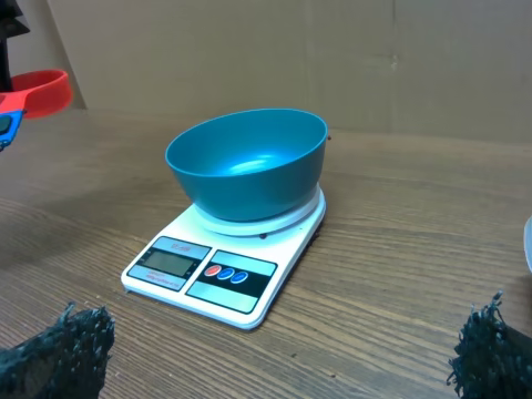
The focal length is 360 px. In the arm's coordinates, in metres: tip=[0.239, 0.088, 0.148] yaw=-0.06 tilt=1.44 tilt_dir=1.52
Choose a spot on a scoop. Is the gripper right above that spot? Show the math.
Scoop: at (33, 94)
Where the gripper would land: below the image
Offset right in the image ~ -0.225 m
Offset up in the image ~ 0.248 m
Image right, in the arm's axes = (cos(yaw), sin(yaw)) = (cos(-0.06), sin(-0.06)) = (0.998, -0.060)
Image up, in the arm's axes = (-sin(yaw), cos(yaw)) = (0.060, 0.998)
Move = offset right * image right + offset up * image up = -0.225 * (0.998, -0.060) + 0.248 * (0.060, 0.998) = (-0.210, 0.261) m
Goal = tip + move = (0.239, 0.088) + (-0.210, 0.261) = (0.029, 0.349) m
Distance to move = sqrt((-0.210)**2 + 0.261**2) = 0.335 m
Lined up (within 0.02 m)? 0.335 >= 0.02, so no
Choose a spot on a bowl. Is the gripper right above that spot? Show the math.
Bowl: at (248, 161)
Where the gripper would land: below the image
Offset right in the image ~ -0.064 m
Offset up in the image ~ 0.346 m
Image right, in the arm's axes = (cos(yaw), sin(yaw)) = (cos(-0.06), sin(-0.06)) = (0.998, -0.060)
Image up, in the arm's axes = (-sin(yaw), cos(yaw)) = (0.060, 0.998)
Move = offset right * image right + offset up * image up = -0.064 * (0.998, -0.060) + 0.346 * (0.060, 0.998) = (-0.043, 0.349) m
Goal = tip + move = (0.239, 0.088) + (-0.043, 0.349) = (0.196, 0.437) m
Distance to move = sqrt((-0.043)**2 + 0.349**2) = 0.352 m
Lined up (within 0.02 m)? 0.352 >= 0.02, so no
